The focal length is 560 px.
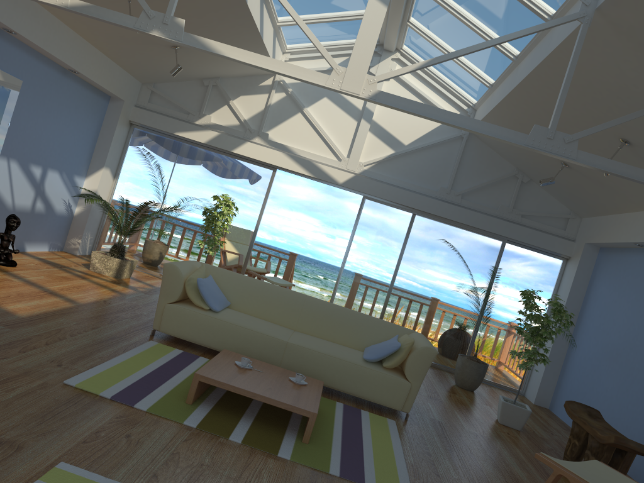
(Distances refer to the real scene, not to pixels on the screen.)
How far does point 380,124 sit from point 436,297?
2534 millimetres

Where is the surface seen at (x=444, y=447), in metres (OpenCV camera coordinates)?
(0.93, 1.57, 4.25)

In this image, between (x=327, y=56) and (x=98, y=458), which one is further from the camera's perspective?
(x=327, y=56)

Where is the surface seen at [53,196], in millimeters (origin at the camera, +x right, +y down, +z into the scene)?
(-3348, -561, 6962)

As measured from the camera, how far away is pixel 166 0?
5.40m

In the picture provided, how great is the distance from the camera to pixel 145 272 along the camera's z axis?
7952 mm

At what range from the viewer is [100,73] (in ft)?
22.2

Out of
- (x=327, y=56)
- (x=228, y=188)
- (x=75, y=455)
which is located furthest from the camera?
(x=228, y=188)

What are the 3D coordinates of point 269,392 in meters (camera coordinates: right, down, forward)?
(-0.33, 0.96, 3.54)

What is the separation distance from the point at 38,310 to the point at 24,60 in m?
2.77

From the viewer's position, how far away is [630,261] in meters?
6.35

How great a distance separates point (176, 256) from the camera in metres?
7.95

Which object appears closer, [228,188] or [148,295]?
[148,295]

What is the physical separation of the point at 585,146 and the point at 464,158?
224 centimetres

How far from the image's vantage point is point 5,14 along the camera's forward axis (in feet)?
16.2

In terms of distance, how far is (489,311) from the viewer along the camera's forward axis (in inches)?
275

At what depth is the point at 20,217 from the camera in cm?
642

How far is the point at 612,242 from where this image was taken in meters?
6.47

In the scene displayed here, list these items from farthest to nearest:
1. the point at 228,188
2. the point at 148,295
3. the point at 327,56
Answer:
the point at 228,188, the point at 148,295, the point at 327,56

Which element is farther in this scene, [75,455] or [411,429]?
[411,429]

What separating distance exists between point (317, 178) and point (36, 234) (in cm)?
365

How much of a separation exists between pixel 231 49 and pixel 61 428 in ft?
8.50

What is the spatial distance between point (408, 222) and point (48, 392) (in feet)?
18.1
